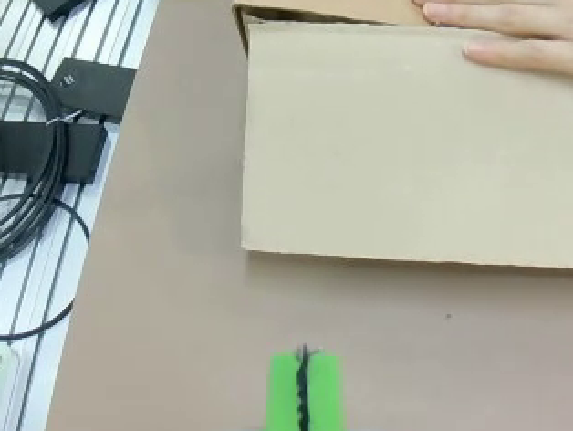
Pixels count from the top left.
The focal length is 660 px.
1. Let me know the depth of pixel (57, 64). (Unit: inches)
27 inches
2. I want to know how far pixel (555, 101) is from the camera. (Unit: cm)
33 centimetres
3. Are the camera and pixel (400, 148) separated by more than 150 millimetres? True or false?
true
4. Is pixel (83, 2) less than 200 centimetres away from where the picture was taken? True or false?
true
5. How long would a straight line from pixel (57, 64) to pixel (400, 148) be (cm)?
48 centimetres
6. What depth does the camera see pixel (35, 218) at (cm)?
58 centimetres
